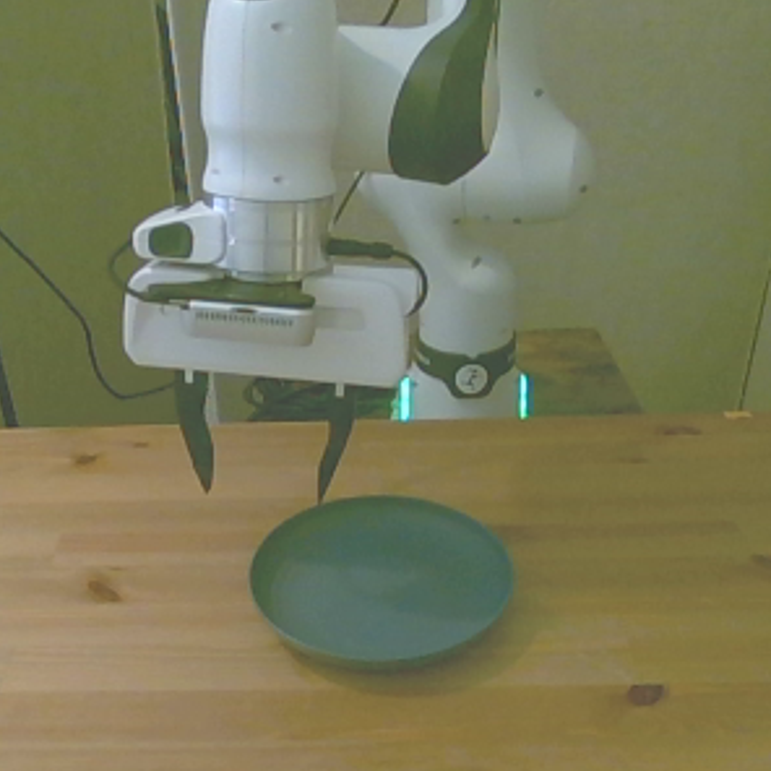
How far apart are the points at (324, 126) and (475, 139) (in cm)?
10.7
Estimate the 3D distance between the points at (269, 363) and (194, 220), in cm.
11.0
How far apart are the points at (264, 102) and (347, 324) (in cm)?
15.3
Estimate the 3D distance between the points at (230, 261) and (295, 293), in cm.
5.0
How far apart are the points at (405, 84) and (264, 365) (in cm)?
20.4
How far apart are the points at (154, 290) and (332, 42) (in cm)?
19.6
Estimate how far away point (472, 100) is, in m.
0.65
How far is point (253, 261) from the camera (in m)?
0.65
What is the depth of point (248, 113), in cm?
60.9
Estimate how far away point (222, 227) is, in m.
0.65
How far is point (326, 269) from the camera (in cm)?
68.1
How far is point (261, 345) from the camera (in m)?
0.70
